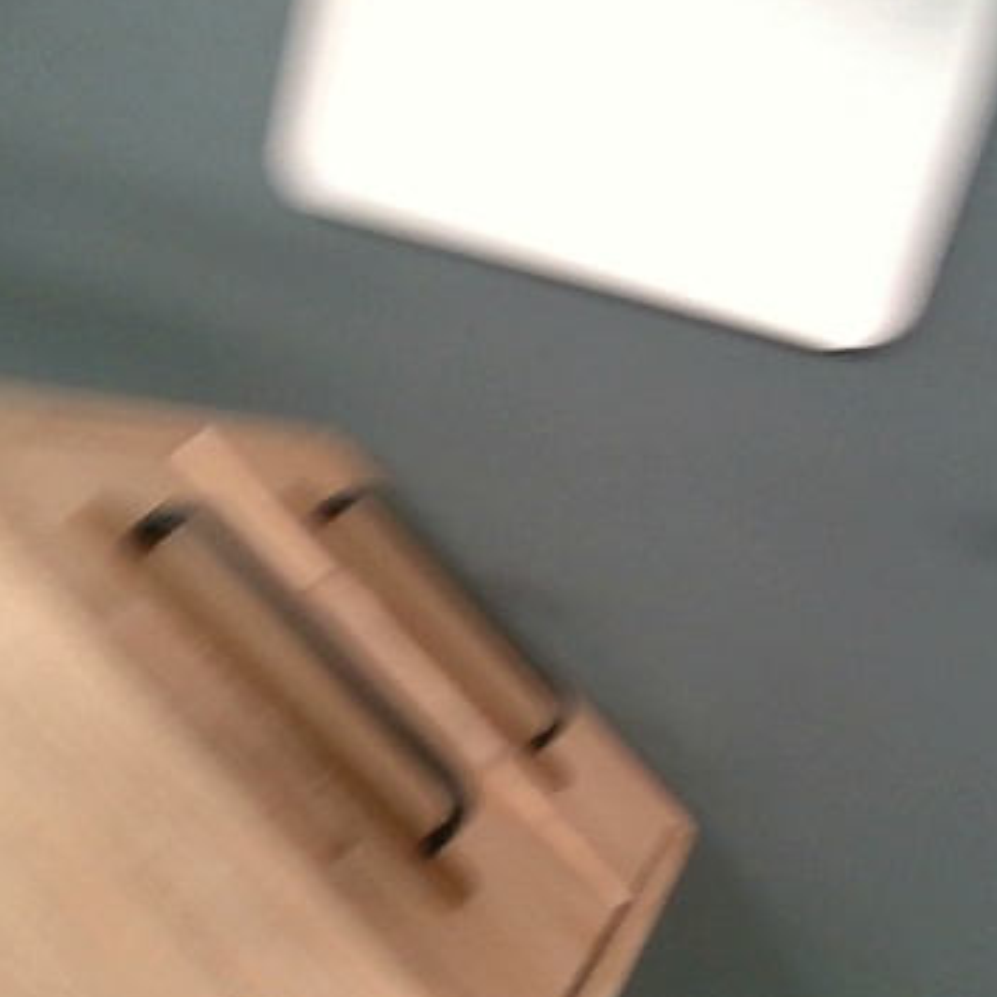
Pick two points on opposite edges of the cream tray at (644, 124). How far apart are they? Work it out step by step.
True size ≈ 41.3 cm
Edge pixels: (268, 168), (973, 168)
Apparent size = 973 − 268 = 705 px
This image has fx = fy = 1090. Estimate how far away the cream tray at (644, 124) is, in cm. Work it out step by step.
Distance = focal length × true size / apparent size = 1090 × 41.3 / 705 = 63.9 cm
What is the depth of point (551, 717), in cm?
62.1
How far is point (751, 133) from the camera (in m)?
0.599
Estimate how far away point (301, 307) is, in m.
0.665
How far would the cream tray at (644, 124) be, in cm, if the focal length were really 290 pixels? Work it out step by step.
Distance = focal length × true size / apparent size = 290 × 41.3 / 705 = 17.0 cm
